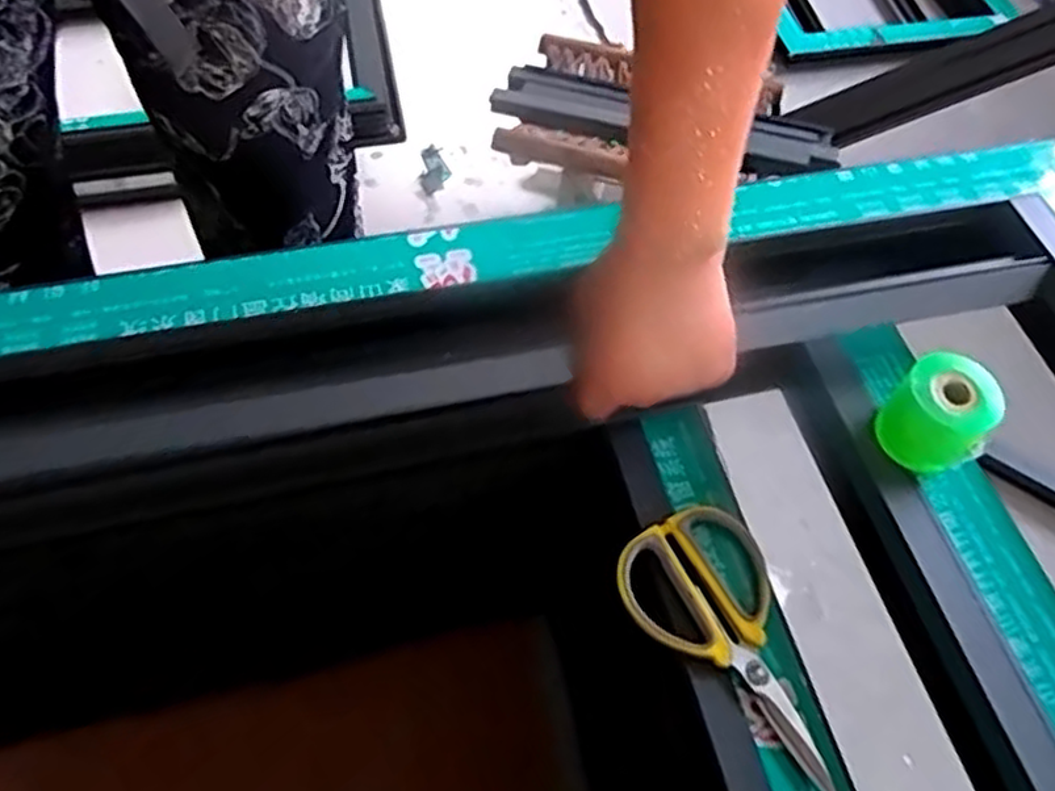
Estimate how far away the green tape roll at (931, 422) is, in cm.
48.8
